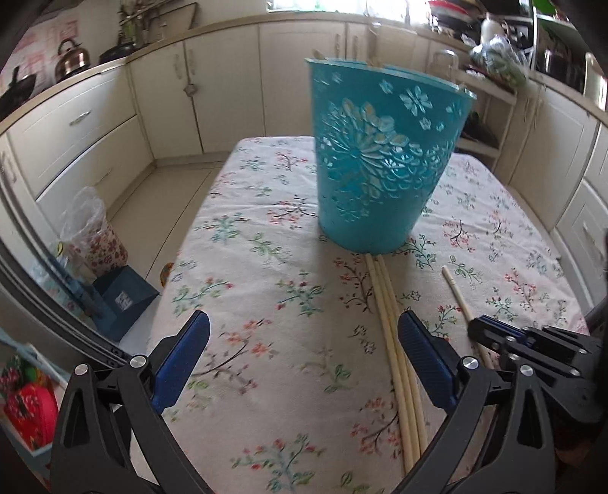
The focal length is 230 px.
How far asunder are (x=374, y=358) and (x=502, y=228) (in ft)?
0.898

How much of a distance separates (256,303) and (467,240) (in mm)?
245

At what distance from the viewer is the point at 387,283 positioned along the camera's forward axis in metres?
0.195

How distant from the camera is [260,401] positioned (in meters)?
0.129

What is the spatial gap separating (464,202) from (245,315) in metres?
0.324

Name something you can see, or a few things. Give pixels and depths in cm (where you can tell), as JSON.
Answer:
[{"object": "kettle", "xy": [72, 57]}, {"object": "teal perforated holder", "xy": [380, 152], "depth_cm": 13.5}, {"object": "bag", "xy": [95, 236]}, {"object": "blue box", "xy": [122, 300], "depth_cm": 62.5}]

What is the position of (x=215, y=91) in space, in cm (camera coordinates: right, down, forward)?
(-41.8, -75.1, 89.1)

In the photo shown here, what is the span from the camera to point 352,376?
0.464 feet

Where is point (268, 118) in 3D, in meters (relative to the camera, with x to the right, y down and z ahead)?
(-0.165, -0.624, 1.009)

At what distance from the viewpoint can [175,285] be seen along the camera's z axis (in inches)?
7.38

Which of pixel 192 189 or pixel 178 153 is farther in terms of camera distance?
pixel 178 153

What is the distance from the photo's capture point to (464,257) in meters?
0.212

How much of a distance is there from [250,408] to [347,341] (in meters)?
0.084

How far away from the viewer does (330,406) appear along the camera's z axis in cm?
12.7

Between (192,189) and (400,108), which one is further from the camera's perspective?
(192,189)

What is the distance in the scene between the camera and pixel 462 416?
1.54 inches

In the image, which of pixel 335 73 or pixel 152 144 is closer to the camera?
pixel 335 73

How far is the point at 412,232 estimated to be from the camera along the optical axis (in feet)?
0.783
